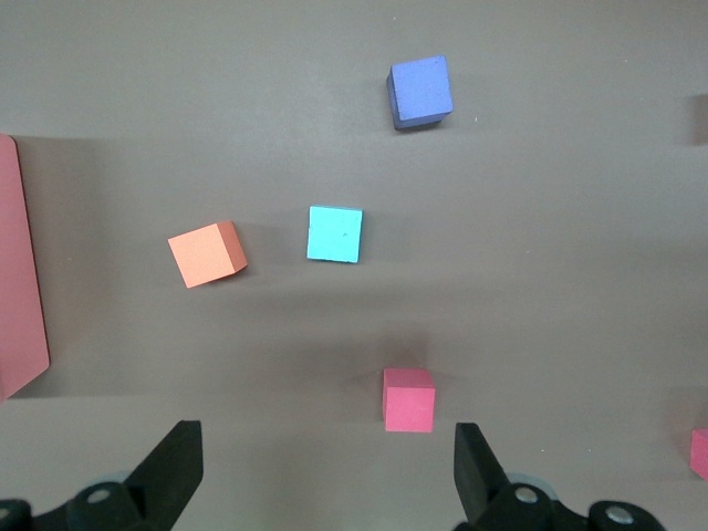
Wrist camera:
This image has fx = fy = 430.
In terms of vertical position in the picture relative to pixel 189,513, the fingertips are further up.
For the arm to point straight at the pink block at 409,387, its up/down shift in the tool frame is 0.11 meters down.
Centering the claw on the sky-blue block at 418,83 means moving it 0.08 meters to the right and 0.24 meters up.
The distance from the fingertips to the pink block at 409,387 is 0.37 meters.
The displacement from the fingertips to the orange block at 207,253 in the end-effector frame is 0.16 meters to the left, 0.05 meters up and 0.32 meters forward.
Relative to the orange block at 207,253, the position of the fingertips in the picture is lower.
